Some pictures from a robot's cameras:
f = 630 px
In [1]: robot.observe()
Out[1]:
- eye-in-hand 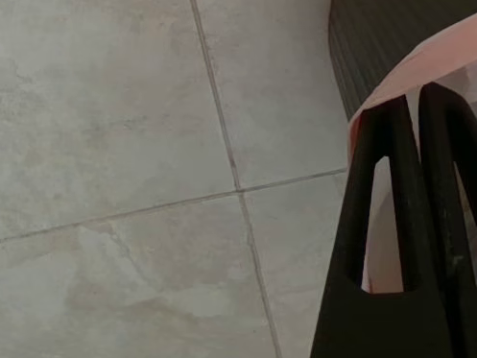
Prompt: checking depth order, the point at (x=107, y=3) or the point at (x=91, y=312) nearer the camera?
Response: The point at (x=107, y=3).

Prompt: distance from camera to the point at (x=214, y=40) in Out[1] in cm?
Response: 37.3 cm.

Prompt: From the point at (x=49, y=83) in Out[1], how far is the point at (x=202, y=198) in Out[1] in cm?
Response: 11.9 cm.

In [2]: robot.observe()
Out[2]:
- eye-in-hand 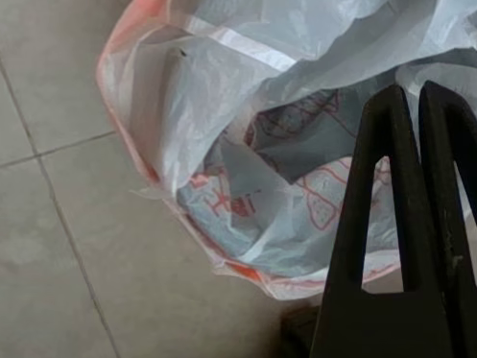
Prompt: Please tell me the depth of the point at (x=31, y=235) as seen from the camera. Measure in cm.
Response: 66.0 cm.

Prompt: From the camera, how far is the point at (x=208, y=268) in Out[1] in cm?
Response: 46.5 cm.

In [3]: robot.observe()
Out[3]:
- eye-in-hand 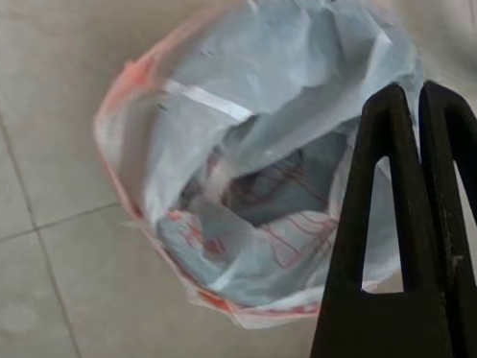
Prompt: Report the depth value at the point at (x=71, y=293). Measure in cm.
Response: 73.9 cm.

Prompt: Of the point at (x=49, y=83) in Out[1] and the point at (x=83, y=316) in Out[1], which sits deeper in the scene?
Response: The point at (x=83, y=316) in Out[1].

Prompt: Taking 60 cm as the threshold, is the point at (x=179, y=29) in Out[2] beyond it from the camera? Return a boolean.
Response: False

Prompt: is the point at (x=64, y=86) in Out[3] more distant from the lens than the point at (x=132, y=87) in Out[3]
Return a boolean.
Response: True

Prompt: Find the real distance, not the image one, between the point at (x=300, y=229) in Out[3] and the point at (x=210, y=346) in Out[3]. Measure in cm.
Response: 29.0 cm.

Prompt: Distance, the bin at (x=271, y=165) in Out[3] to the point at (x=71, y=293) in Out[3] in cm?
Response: 27.9 cm.

